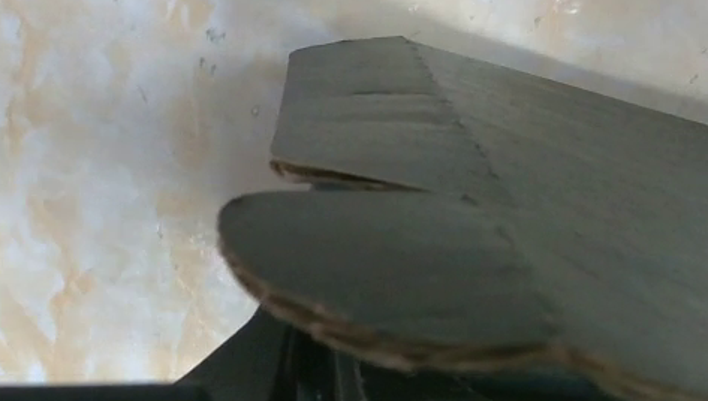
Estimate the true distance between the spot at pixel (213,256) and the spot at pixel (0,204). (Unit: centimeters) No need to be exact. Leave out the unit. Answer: 5
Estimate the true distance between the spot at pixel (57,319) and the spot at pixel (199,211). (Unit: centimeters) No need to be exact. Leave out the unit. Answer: 5
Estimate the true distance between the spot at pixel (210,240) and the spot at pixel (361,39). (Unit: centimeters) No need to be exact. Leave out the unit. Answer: 6
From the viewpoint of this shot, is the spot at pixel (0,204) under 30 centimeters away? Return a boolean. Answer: true
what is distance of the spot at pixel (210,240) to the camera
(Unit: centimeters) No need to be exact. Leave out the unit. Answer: 16
